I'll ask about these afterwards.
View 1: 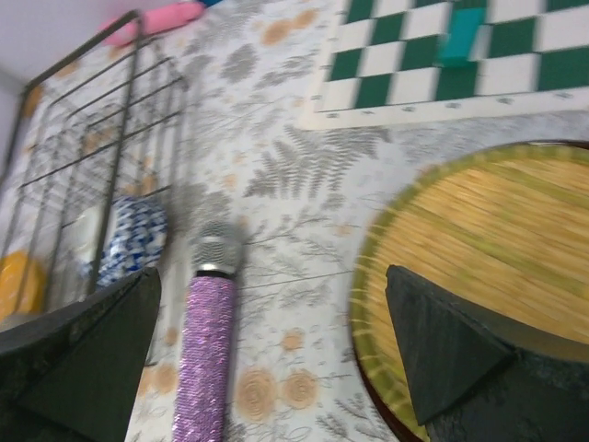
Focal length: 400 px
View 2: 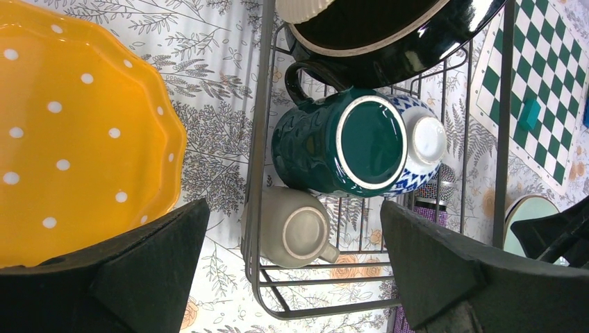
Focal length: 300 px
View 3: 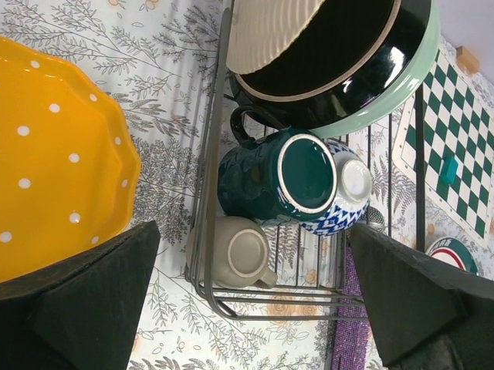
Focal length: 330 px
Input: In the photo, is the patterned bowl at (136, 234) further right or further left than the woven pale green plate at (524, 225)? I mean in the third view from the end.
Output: left
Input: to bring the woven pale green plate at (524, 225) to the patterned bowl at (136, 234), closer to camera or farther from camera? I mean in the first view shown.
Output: farther
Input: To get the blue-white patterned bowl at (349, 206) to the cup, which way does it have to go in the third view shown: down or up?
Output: down
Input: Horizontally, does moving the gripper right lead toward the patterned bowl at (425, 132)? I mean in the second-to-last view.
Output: yes
